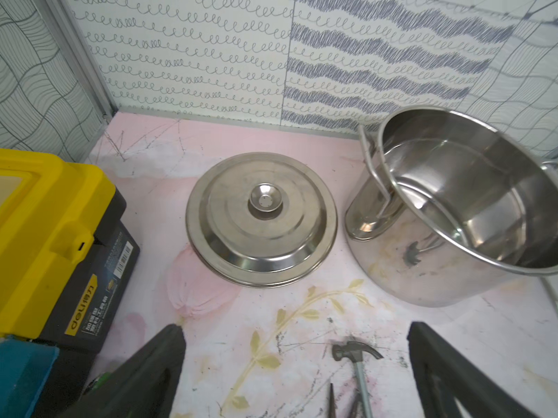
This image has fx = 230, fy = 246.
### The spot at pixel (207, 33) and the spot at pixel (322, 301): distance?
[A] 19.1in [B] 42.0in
A

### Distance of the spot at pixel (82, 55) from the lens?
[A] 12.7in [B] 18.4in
B

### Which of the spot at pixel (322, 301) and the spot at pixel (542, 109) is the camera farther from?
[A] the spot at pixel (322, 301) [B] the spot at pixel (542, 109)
B

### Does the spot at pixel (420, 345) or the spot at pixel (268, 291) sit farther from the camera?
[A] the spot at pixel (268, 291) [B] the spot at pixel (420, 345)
A

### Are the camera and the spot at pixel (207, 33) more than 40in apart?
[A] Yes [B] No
B

